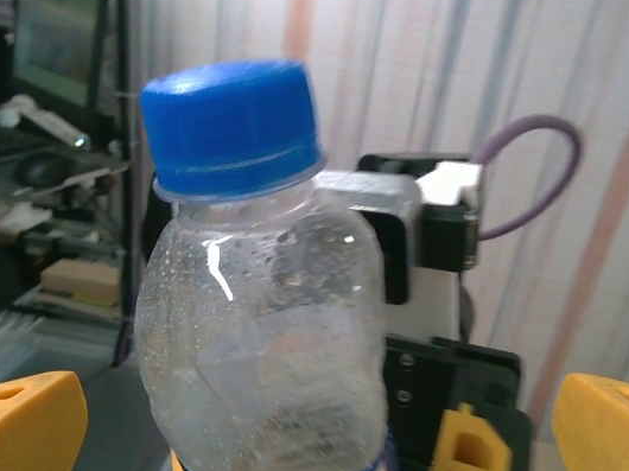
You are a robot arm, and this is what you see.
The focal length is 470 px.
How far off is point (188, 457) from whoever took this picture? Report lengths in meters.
I'd say 0.091 m.
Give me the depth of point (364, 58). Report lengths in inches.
The camera is 27.1 in from point (364, 58).
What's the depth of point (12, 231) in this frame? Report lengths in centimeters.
It's 122.5 cm away.
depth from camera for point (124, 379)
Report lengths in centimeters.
Maybe 82.5 cm.
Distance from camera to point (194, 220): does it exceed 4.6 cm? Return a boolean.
true
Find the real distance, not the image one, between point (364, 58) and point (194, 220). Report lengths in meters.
Straight line: 0.666 m.
